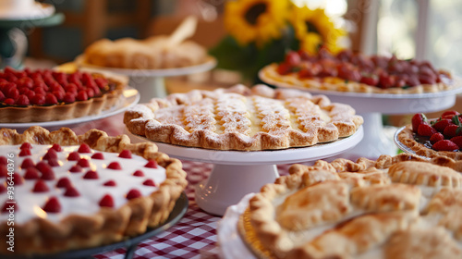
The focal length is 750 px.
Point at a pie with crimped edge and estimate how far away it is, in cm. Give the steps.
Location: (242, 118)
Edge pixels: (124, 118), (362, 120)
Size in the image = sqrt((362 - 124)**2 + (120 - 118)**2) = 238 px
Real size ~ 24.7 cm
Depth = focal length * real size / size in the image = 750 * 24.7 / 238 = 77.8 cm
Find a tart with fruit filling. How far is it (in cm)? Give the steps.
Location: (356, 74)
Edge pixels: (261, 70), (452, 80)
Size in the image = sqrt((452 - 261)**2 + (80 - 70)**2) = 191 px
Real size ~ 26.3 cm
Depth = focal length * real size / size in the image = 750 * 26.3 / 191 = 103.3 cm
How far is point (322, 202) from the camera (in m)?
0.596
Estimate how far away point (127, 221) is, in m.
0.584
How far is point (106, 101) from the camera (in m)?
0.882
